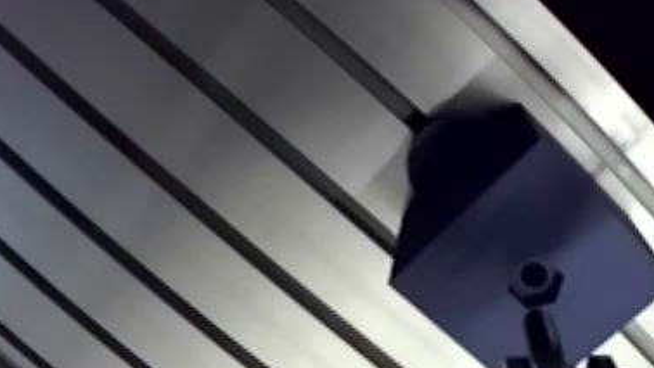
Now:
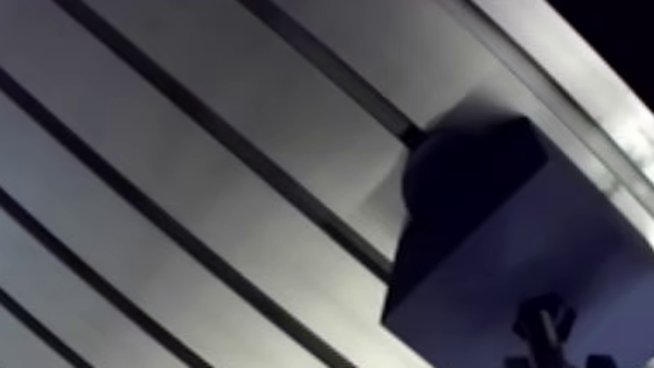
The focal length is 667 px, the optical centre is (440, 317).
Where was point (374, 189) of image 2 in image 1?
[380, 169]
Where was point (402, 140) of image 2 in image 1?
[407, 124]
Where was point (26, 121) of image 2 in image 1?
[54, 104]
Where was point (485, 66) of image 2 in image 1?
[483, 58]
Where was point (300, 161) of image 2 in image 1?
[311, 140]
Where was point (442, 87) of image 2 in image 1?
[443, 76]
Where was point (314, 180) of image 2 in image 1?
[324, 159]
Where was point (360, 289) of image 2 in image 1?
[367, 261]
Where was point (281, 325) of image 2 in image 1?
[293, 295]
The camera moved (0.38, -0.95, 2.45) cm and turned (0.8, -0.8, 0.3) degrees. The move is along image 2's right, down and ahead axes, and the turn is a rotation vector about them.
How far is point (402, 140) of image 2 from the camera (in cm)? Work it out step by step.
Match in image 1: (407, 124)
Lens distortion: too large to triangulate
Estimated depth ≈ 25.6 cm
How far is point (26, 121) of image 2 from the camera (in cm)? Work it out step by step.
Match in image 1: (54, 104)
Lens distortion: too large to triangulate
Estimated depth ≈ 24.8 cm
